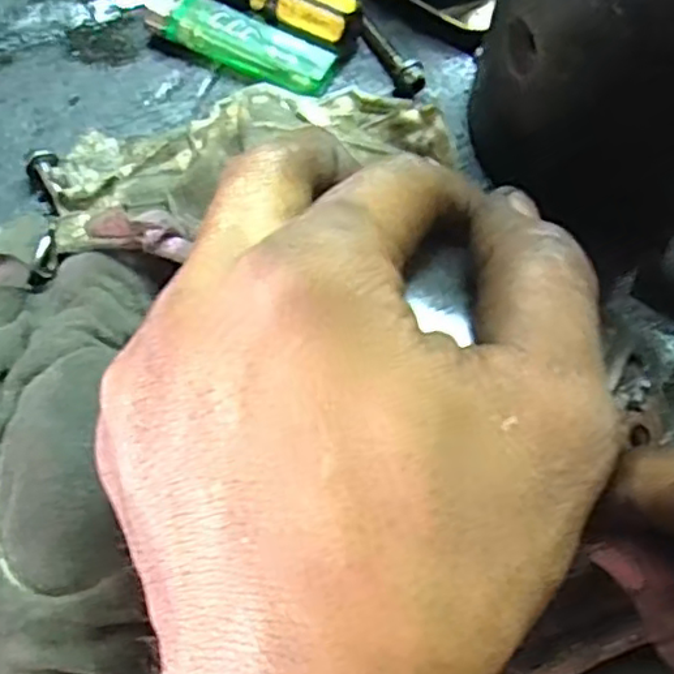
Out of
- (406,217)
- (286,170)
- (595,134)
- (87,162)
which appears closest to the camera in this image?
(406,217)

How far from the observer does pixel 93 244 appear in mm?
224

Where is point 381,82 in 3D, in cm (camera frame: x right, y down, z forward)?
(1.8, -10.3, 31.1)

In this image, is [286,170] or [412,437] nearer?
[412,437]

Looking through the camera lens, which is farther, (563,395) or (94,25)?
(94,25)

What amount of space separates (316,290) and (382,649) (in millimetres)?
59

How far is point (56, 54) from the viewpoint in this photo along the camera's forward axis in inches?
12.26

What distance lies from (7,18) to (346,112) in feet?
0.503

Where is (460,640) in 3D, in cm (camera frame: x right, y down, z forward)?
(2.0, 4.9, 12.3)

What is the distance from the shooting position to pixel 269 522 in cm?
12.6

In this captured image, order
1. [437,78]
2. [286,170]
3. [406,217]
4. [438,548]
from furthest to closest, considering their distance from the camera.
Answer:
[437,78]
[286,170]
[406,217]
[438,548]

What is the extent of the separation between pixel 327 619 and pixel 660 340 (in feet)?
0.600

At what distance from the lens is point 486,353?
135mm

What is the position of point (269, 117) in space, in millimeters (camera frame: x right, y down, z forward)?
(-23, -74, 256)

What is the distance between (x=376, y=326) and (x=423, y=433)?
2.1 cm

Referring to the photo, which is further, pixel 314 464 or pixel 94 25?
pixel 94 25

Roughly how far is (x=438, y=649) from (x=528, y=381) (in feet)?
0.152

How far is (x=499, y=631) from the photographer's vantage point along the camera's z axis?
0.418 feet

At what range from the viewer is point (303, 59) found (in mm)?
299

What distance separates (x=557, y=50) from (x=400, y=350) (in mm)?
142

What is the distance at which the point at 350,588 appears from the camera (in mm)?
121

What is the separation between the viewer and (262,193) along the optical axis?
0.549 feet

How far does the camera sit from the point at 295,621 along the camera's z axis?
0.122m
